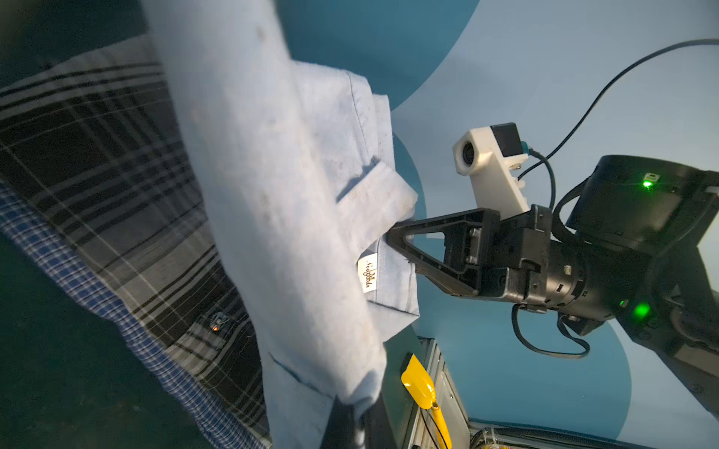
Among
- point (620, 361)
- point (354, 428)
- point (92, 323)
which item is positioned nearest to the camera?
point (354, 428)

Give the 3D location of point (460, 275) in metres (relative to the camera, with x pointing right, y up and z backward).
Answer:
(0.082, -0.035, -0.198)

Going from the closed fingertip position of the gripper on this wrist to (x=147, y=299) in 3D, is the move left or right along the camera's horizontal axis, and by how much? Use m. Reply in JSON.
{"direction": "left", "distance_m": 0.133}

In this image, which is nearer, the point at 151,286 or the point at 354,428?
the point at 354,428

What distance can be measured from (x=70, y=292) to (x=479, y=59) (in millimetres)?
444

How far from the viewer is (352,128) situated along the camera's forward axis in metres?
0.168

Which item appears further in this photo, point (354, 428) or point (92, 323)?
point (92, 323)

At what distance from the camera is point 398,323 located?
0.669ft

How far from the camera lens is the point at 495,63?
326mm

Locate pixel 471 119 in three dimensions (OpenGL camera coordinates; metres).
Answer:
(0.169, 0.149, -0.367)

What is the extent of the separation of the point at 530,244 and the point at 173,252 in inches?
9.58

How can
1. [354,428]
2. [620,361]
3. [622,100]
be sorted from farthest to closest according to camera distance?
[620,361]
[622,100]
[354,428]

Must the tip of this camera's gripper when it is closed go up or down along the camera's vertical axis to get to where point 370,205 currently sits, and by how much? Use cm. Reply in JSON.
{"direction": "up", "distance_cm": 6.5}

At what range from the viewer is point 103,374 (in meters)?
0.160

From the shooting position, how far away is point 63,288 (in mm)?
138

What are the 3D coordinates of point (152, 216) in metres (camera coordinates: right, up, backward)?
(-0.138, 0.008, -0.170)

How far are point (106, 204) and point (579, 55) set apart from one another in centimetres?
47.6

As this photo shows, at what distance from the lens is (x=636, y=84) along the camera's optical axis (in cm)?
29.5

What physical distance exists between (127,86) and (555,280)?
303 mm

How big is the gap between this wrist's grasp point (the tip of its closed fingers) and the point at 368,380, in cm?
1.2

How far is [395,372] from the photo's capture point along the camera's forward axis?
43.0cm

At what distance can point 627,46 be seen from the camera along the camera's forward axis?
0.281 metres

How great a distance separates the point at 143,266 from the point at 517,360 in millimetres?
654

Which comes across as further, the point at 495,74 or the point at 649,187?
the point at 495,74

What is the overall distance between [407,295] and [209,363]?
0.155 m

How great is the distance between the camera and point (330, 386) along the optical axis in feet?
0.283

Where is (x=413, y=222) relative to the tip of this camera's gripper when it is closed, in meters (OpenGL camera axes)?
(0.046, 0.055, -0.106)
